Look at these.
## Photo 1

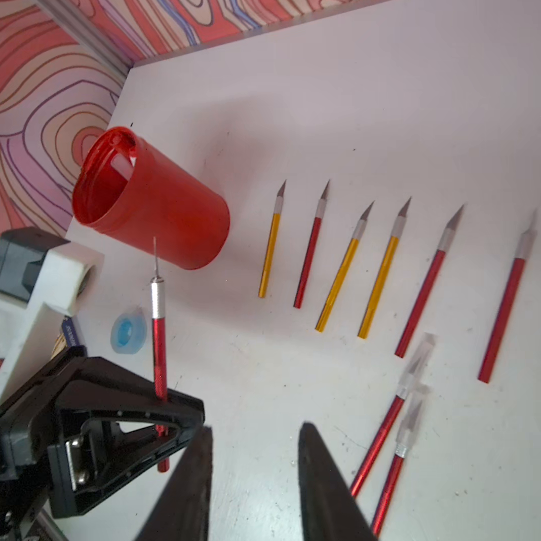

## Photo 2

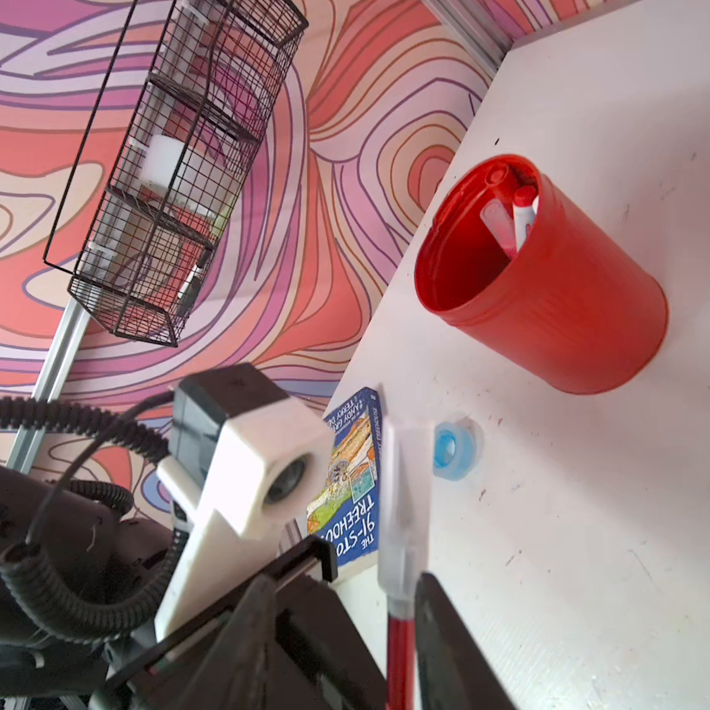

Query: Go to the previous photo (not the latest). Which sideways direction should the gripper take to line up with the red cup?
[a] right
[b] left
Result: b
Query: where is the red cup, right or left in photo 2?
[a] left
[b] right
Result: b
